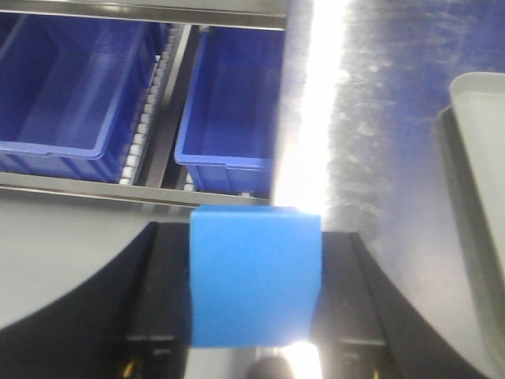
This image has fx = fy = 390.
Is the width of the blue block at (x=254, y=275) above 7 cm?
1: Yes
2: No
2
